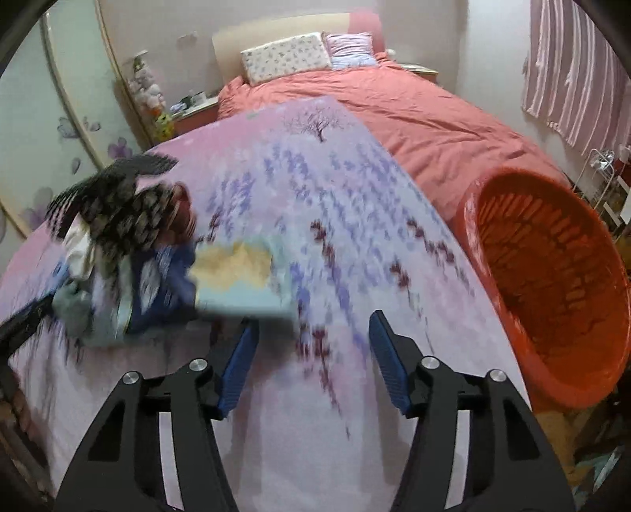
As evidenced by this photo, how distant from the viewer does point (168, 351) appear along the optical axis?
0.129m

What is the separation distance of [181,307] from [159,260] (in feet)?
0.122

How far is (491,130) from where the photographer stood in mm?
774

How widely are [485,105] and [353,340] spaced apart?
3059 millimetres

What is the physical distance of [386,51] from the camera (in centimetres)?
157.9

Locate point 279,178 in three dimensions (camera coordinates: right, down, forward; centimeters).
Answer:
(-3.4, -7.3, 22.0)

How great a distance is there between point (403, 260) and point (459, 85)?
3225mm

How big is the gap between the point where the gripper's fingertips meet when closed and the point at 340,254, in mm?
51

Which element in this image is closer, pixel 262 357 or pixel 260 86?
pixel 262 357

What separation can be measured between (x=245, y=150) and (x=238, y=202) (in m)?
0.102

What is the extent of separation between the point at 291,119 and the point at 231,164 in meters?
0.125

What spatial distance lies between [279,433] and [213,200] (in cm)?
20.0

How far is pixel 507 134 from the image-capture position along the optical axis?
0.754m

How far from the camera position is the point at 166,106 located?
5.148 feet

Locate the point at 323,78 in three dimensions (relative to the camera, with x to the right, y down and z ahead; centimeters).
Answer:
(5.6, -124.4, 137.3)

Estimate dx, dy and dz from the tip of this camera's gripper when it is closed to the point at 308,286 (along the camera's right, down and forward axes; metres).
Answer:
(-0.006, -0.018, 0.019)

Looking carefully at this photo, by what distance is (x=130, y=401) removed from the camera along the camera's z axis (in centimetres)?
4.8

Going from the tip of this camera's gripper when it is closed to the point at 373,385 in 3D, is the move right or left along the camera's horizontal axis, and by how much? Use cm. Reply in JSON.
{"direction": "right", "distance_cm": 2.8}

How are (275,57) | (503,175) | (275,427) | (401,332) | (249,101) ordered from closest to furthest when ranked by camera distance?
(275,427), (401,332), (503,175), (249,101), (275,57)

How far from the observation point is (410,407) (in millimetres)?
60

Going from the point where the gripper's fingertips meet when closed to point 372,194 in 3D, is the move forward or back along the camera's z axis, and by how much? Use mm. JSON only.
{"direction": "forward", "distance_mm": 62}

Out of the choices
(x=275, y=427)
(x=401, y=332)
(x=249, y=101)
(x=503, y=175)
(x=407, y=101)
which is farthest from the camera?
(x=249, y=101)

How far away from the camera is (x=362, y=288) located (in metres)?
0.143

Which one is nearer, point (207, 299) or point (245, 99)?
point (207, 299)

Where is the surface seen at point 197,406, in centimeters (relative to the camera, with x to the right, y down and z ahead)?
(-3.4, 4.3, 5.4)

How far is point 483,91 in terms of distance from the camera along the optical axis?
5.704ft

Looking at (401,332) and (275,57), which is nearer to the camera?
(401,332)
